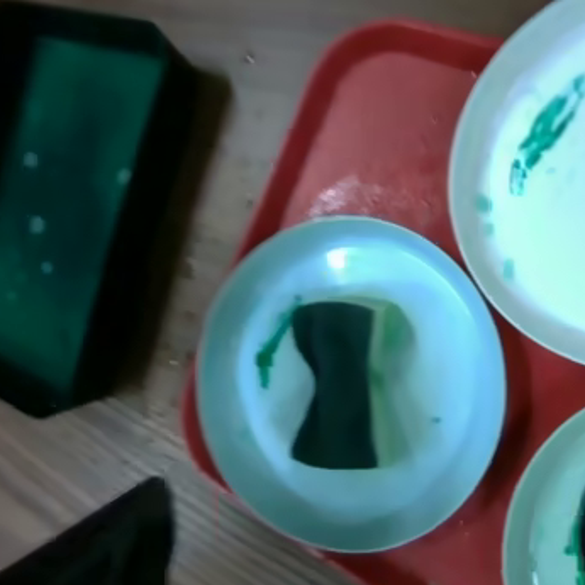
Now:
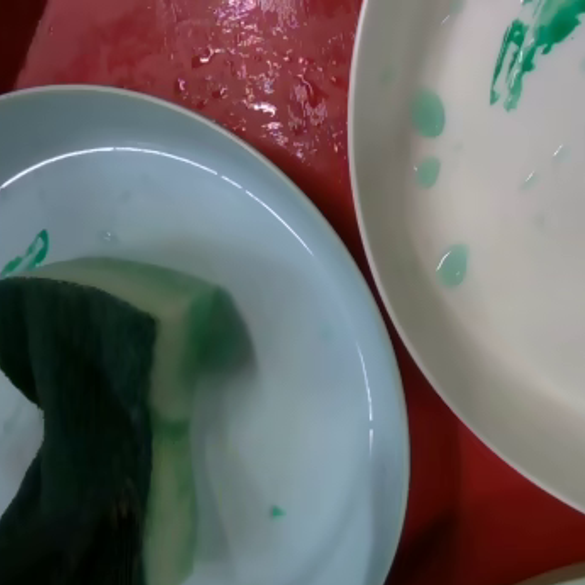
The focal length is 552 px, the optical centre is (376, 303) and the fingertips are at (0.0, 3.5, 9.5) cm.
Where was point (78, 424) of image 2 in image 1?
[338, 370]
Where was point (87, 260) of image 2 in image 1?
[326, 300]
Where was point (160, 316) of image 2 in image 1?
[375, 309]
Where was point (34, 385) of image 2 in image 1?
[314, 356]
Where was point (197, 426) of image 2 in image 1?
[388, 378]
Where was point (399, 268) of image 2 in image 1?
[483, 274]
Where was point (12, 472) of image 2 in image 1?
[283, 432]
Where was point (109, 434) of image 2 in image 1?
[352, 375]
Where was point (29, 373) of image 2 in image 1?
[311, 351]
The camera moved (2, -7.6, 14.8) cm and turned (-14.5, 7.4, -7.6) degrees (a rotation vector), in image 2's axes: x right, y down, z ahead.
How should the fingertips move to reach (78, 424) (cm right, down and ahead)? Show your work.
In image 1: (338, 370)
Lens distortion: small
Without the rotation = (338, 370) rotated by (14.5, -7.4, 7.6) degrees = (266, 219)
Disparity in y = 219 - 424 = -205 px
Pixels from centre = 219 - 303 = -84 px
Depth = (focal length · move down - pixels from centre · move ahead) / disparity = (552 · (-7.6) - (-84) · 14.8) / (-205) = (-4195.2 - (-1243.2)) / (-205) = -2952 / (-205) = 14.4 cm
Right of the camera = (x - centre x) · depth / focal length = (78 - 376) · 14.4 / 552 = -7.8 cm
Down from the camera = (y - centre y) · depth / focal length = (424 - 303) · 14.4 / 552 = 3.2 cm
From the fingertips = (right, down, depth) - fingertips = (-7.8, 3.2, 14.4) - (0.0, 3.5, 9.5) = (-7.8, -0.3, 4.9) cm
Between the fingers? no
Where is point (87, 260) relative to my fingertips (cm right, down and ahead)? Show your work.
In image 1: (326, 300)
Lens distortion: small
Without the rotation = (326, 300) rotated by (14.5, -7.4, 7.6) degrees = (260, 144)
Disparity in x = 260 - 87 = 173 px
Pixels from centre = 260 - 376 = -116 px
Depth = (focal length · move right - pixels from centre · move ahead) / disparity = (552 · 2 - (-116) · 14.8) / 173 = (1104 - (-1716.8)) / 173 = 2820.8 / 173 = 16.3 cm
Right of the camera = (x - centre x) · depth / focal length = (87 - 376) · 16.3 / 552 = -8.5 cm
Down from the camera = (y - centre y) · depth / focal length = (260 - 303) · 16.3 / 552 = -1.3 cm
From the fingertips = (right, down, depth) - fingertips = (-8.5, -1.3, 16.3) - (0.0, 3.5, 9.5) = (-8.5, -4.8, 6.8) cm
Between the fingers? no
